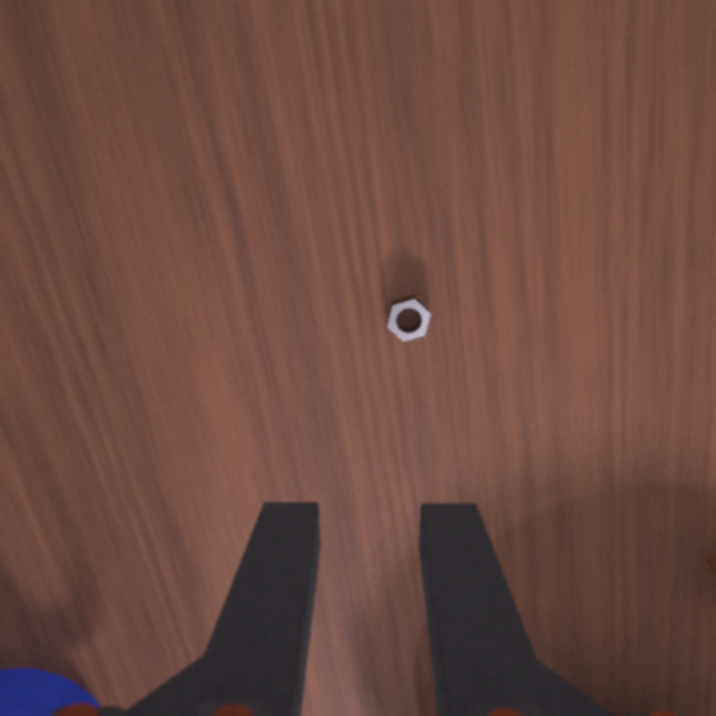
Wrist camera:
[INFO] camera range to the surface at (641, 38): 166 millimetres
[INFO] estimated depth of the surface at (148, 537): 226 millimetres
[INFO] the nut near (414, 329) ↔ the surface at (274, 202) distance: 61 millimetres
